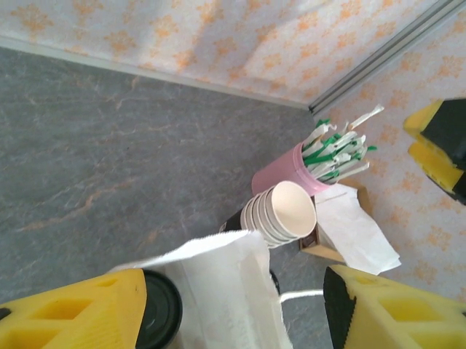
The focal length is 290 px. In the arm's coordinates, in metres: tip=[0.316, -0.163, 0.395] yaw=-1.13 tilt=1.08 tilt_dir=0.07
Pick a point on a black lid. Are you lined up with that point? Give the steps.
Black lid: at (161, 310)
Spot straight below the gripper: (72, 322)
Gap right in the picture ≈ 0.064 m
Gap up in the picture ≈ 0.007 m
Picture right, in the arm's axes = (cos(yaw), sin(yaw)) = (cos(-1.13), sin(-1.13)) = (0.427, -0.904)
Picture up, in the arm's axes = (-sin(yaw), cos(yaw)) = (0.904, 0.427)
Move = gap right × picture right + gap up × picture up = 0.064 × (0.427, -0.904) + 0.007 × (0.904, 0.427) = (0.034, -0.055) m
Target = tip + move = (0.316, -0.163) + (0.034, -0.055) = (0.350, -0.218) m
Distance to move = √(0.034² + (-0.055)²) = 0.065 m
Lined up (within 0.02 m)? 0.065 ≥ 0.02, so no
